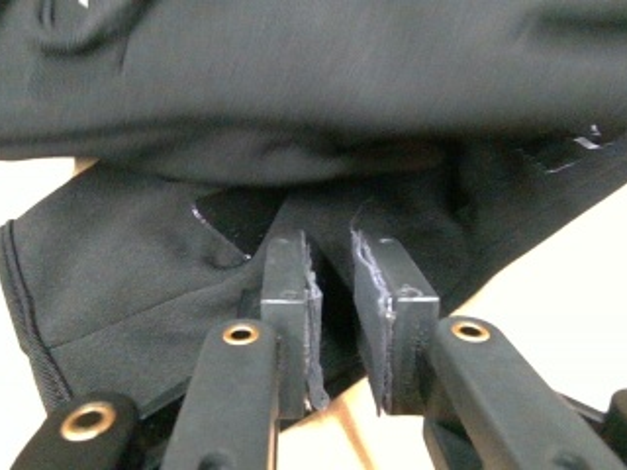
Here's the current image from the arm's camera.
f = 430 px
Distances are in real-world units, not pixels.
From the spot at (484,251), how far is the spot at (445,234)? approximately 1.0 cm
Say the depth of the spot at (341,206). approximately 10.5 cm
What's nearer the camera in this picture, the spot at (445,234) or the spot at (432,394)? the spot at (432,394)
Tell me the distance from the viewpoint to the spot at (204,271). approximately 10.6 cm
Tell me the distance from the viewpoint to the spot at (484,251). approximately 10.3 cm
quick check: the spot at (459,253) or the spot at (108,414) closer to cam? the spot at (108,414)
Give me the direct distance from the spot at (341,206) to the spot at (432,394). approximately 5.1 cm
